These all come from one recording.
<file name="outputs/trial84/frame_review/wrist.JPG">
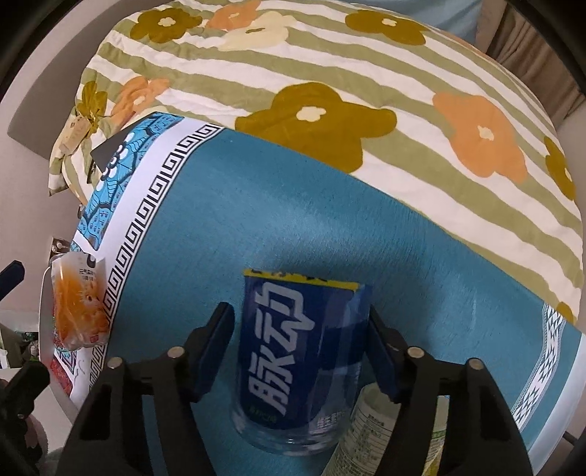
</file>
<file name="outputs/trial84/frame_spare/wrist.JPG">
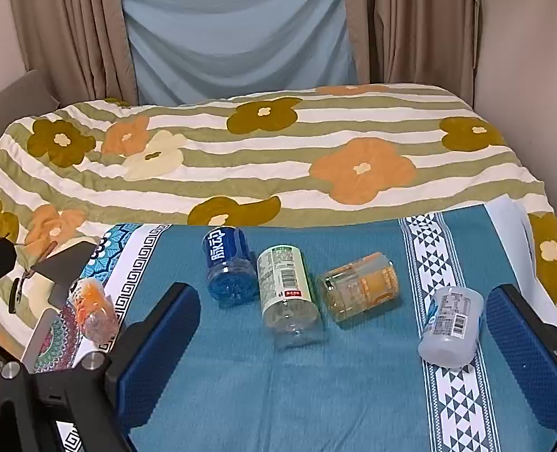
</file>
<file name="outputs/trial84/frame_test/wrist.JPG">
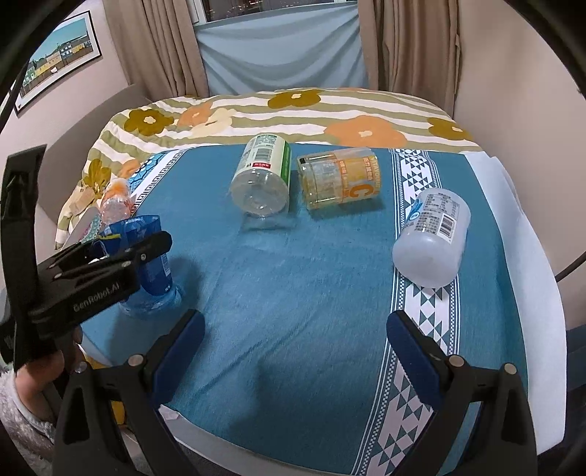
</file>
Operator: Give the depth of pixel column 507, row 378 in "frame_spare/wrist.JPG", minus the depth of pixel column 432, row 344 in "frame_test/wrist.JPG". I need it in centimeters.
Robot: 21.3
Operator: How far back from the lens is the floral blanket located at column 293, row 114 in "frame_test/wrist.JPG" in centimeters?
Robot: 81.4
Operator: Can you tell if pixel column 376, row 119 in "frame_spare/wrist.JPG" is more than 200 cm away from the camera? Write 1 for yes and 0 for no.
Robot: 0
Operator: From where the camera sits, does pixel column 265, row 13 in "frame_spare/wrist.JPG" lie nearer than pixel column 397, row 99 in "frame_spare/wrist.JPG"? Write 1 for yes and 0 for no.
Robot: 0
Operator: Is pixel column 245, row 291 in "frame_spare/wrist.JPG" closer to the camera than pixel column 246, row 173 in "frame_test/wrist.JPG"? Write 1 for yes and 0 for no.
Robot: 0
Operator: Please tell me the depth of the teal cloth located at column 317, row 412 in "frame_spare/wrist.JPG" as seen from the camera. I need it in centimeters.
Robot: 32.0
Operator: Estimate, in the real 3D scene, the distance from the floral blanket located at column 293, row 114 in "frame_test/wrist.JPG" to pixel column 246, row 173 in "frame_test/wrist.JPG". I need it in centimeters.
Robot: 78.2
